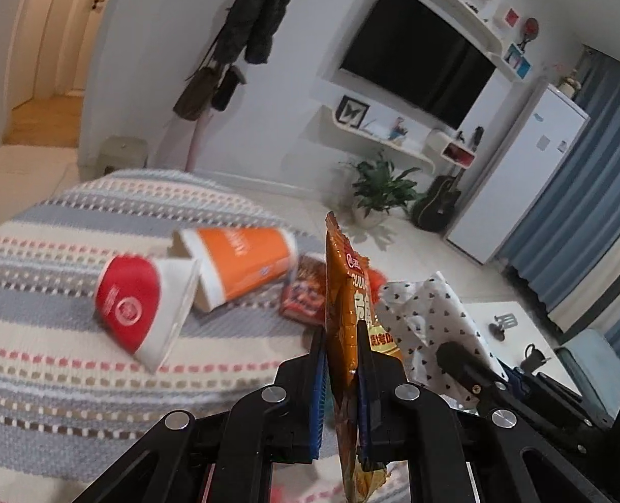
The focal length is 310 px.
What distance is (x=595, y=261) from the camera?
69.56 inches

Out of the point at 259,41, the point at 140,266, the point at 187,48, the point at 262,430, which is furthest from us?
the point at 187,48

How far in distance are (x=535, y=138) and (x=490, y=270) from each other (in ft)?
4.312

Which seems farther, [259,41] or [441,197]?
[441,197]

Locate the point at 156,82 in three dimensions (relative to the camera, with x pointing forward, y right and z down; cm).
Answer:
(135.2, -84.6, -89.4)

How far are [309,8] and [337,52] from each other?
326mm

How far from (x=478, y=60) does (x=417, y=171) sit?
1037 millimetres

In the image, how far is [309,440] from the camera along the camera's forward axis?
6.3 cm

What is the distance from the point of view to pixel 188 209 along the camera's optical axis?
37.7 centimetres

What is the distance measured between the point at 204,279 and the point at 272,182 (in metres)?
1.839

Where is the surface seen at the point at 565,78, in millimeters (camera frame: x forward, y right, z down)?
(1665, 2112, -1505)

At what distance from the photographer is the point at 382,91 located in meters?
1.789

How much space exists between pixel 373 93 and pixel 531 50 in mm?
1588

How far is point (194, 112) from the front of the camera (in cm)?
124.7

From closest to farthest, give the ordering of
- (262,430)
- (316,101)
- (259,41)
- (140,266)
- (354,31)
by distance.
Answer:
1. (262,430)
2. (140,266)
3. (259,41)
4. (354,31)
5. (316,101)

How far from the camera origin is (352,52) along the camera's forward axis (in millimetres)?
1504

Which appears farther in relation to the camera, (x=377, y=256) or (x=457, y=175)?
(x=457, y=175)

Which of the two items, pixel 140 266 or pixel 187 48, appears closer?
pixel 140 266

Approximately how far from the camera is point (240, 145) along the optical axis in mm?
1791

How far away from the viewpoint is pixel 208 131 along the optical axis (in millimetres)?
1666

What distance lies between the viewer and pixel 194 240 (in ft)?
0.911

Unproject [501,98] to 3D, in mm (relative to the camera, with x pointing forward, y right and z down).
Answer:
(2040, 1578, -1313)

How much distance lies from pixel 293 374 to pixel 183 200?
0.355 m
